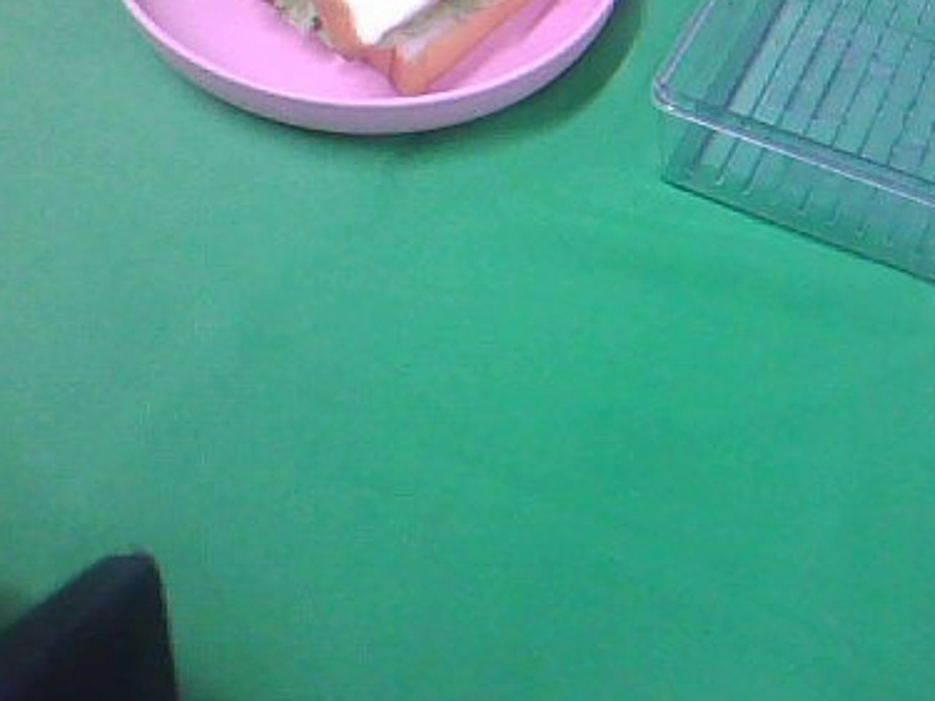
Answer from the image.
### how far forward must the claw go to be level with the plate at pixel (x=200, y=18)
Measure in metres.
0.396

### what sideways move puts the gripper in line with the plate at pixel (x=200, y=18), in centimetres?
13.6 left

